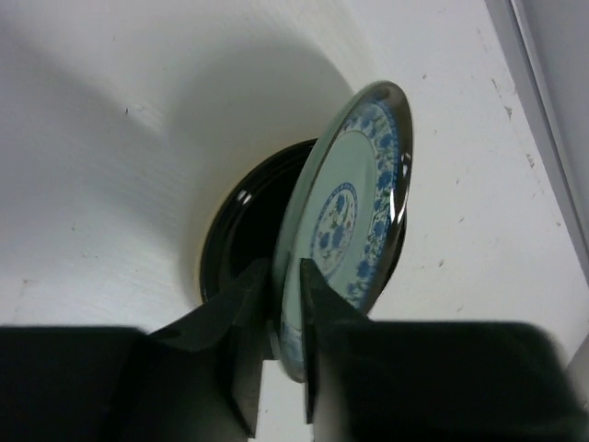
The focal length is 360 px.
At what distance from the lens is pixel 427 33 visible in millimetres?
234

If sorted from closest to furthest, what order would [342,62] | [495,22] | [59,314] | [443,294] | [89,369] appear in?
[89,369] → [59,314] → [342,62] → [495,22] → [443,294]

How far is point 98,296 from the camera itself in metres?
0.18

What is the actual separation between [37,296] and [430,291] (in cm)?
30.6

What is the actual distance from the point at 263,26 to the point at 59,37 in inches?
3.56

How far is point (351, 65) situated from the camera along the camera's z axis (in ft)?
0.69

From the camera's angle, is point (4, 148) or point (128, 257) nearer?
point (4, 148)

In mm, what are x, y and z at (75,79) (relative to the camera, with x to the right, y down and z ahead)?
(-91, -61, 146)

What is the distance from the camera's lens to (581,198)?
1.508 ft

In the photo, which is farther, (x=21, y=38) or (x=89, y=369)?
(x=21, y=38)

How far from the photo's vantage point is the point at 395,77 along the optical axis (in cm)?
23.2

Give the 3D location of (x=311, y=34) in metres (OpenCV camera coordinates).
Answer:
(0.008, -0.105, 0.192)

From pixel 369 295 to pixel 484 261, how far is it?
207 mm

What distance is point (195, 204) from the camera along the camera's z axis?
189mm

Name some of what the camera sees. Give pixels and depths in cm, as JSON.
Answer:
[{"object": "black plate", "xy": [241, 230], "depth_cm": 18.0}]

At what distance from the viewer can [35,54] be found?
0.14 metres

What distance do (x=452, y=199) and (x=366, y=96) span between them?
0.19 m

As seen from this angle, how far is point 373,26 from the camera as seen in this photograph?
0.692 ft
